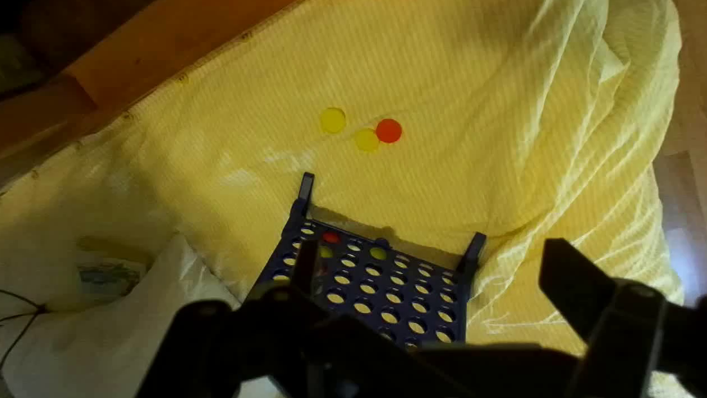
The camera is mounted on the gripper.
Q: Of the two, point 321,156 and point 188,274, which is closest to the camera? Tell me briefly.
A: The nearer one is point 321,156.
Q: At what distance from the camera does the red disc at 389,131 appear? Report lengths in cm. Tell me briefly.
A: Looks like 52.7 centimetres.
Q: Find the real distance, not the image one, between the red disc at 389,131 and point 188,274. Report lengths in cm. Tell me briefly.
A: Roughly 43.2 centimetres in a straight line.
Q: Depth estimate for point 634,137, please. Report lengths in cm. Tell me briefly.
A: Approximately 48.8 centimetres.
